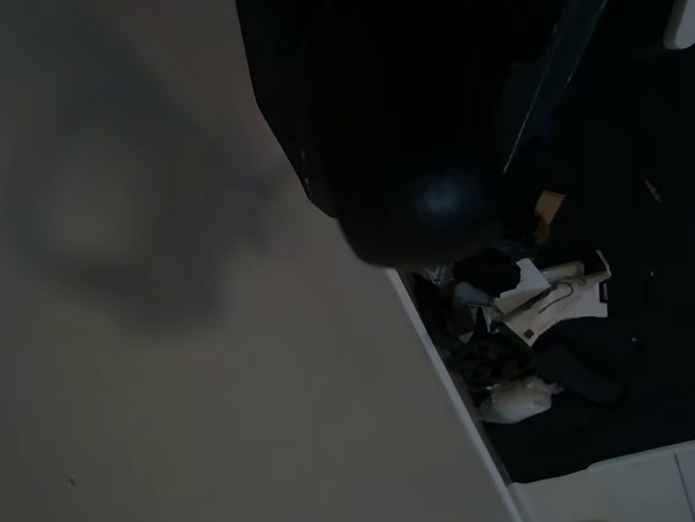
As for the point at 74,313 and the point at 648,454, the farther away is the point at 648,454.
Seen from the camera, the point at 163,331 lies at a depth of 0.193 m.
The point at 595,239 lies at roughly 0.676 m from the camera.
The point at 577,263 sits 0.686 m from the camera.
